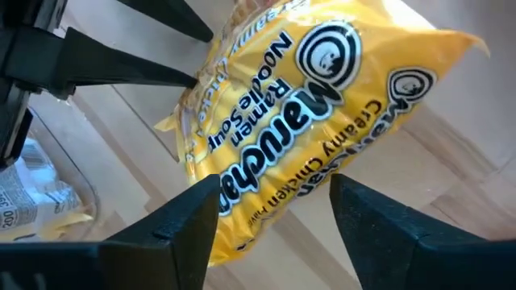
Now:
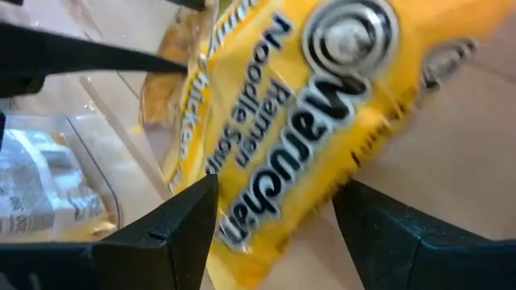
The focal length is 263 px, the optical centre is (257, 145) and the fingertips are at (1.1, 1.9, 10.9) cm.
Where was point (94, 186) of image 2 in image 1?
[68, 179]
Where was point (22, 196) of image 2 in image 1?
[4, 192]
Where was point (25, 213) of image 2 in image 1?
[11, 208]
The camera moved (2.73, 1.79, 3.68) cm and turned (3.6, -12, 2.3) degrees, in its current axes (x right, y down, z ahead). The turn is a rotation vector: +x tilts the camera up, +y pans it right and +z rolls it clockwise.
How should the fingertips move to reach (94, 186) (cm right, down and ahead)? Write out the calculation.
In image 1: (68, 179)
Lens distortion: small
With the camera's turn undone = (68, 179) rotated by (-3.6, 12, -2.3) degrees = (142, 197)
Shift in x = 142 - 94 = 48 px
Pixels from centre = 142 - 257 = -115 px
Depth = (focal length × move right - pixels from centre × move ahead) / shift = (263 × 2.73 - (-115) × 3.68) / 48 = (717.99 - (-423.2)) / 48 = 1141.19 / 48 = 23.8 cm
Right of the camera ≈ -14.9 cm
Down from the camera ≈ 3.8 cm
Offset = (right, down, depth) - fingertips = (-14.9, 3.8, 23.8) - (1.1, 1.9, 10.9) = (-16.0, 1.9, 12.9) cm
Between the fingers? no
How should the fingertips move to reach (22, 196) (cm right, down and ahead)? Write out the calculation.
In image 1: (4, 192)
Lens distortion: small
With the camera's turn undone = (4, 192) rotated by (-3.6, 12, -2.3) degrees = (93, 209)
Shift in x = 93 - 22 = 71 px
Pixels from centre = 93 - 257 = -164 px
Depth = (focal length × move right - pixels from centre × move ahead) / shift = (263 × 2.73 - (-164) × 3.68) / 71 = (717.99 - (-603.52)) / 71 = 1321.51 / 71 = 18.6 cm
Right of the camera ≈ -16.9 cm
Down from the camera ≈ 3.7 cm
Offset = (right, down, depth) - fingertips = (-16.9, 3.7, 18.6) - (1.1, 1.9, 10.9) = (-18.0, 1.8, 7.7) cm
Between the fingers? no
